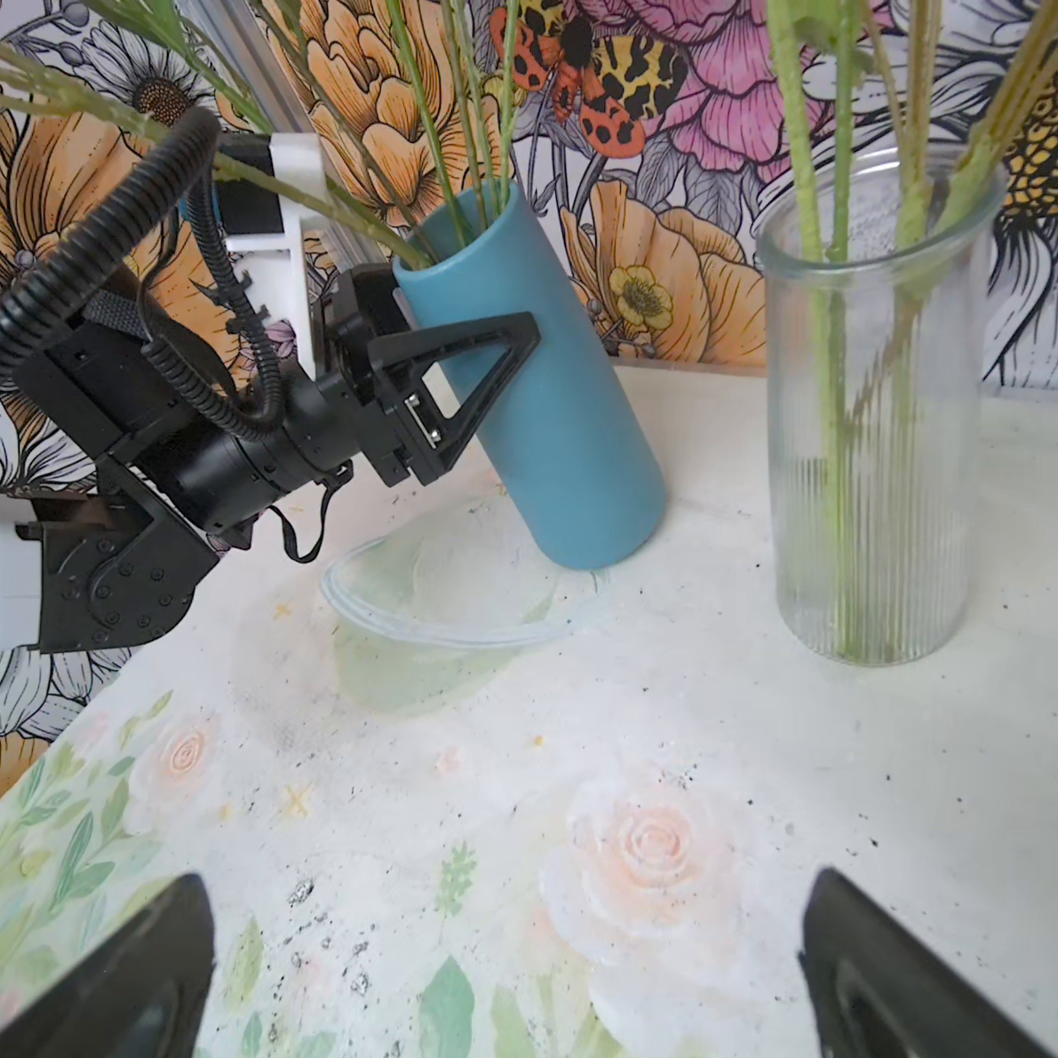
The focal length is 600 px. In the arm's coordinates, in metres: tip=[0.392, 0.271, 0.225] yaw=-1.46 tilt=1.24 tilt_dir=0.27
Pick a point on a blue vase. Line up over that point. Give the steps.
Blue vase: at (561, 438)
Spot straight below the gripper: (732, 1048)
Gap right in the picture ≈ -0.020 m
Gap up in the picture ≈ 0.250 m
Picture right, in the arm's axes = (cos(yaw), sin(yaw)) = (cos(-1.46), sin(-1.46)) = (0.111, -0.994)
Picture up, in the arm's axes = (-sin(yaw), cos(yaw)) = (0.994, 0.111)
Move = gap right × picture right + gap up × picture up = -0.020 × (0.111, -0.994) + 0.250 × (0.994, 0.111) = (0.246, 0.048) m
New position = tip + move = (0.392, 0.271) + (0.246, 0.048) = (0.638, 0.319) m
Length of the move = √(0.246² + 0.048²) = 0.251 m
Lined up before the move (within 0.02 m)? 0.251 ≥ 0.02, so no
